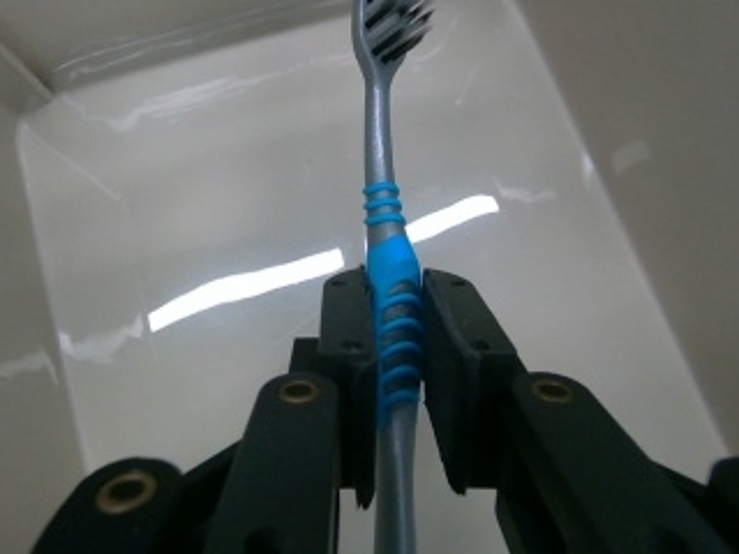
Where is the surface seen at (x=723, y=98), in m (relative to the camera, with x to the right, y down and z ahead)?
(0.081, -0.041, 0.117)

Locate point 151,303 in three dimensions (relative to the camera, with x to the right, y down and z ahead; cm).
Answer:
(-6.5, 0.8, 14.7)

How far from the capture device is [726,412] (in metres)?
0.144

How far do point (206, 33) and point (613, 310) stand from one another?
0.517 ft

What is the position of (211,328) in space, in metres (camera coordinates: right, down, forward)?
(-0.047, 0.015, 0.146)

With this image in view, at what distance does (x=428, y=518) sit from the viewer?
0.139 m

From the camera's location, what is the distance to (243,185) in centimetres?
15.6

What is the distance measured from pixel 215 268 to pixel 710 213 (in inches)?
5.34

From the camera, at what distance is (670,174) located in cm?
13.7

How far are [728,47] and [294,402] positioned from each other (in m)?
0.121

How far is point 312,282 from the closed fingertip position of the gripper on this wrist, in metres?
0.044

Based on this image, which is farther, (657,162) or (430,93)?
(430,93)

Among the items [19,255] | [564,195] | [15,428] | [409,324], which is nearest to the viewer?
[409,324]

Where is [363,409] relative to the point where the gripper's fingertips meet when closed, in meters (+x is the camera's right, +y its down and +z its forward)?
(-0.007, 0.012, -0.041)

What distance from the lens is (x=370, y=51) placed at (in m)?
0.096

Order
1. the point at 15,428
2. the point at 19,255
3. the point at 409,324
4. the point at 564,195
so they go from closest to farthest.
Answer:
the point at 409,324, the point at 15,428, the point at 19,255, the point at 564,195

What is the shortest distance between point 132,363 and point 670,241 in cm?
15.9

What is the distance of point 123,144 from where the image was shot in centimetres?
15.7

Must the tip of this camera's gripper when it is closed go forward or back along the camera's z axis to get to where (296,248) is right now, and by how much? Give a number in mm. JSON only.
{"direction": "forward", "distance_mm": 39}

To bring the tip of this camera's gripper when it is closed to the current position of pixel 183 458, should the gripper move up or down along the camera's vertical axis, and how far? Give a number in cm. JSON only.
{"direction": "down", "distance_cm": 4.3}

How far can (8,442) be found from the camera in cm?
11.3

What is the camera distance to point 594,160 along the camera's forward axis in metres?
0.163

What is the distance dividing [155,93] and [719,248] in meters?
0.170

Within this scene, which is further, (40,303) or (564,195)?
(564,195)

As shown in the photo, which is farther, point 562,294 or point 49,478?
point 562,294

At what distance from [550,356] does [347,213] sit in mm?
75

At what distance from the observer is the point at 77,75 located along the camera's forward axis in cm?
15.7
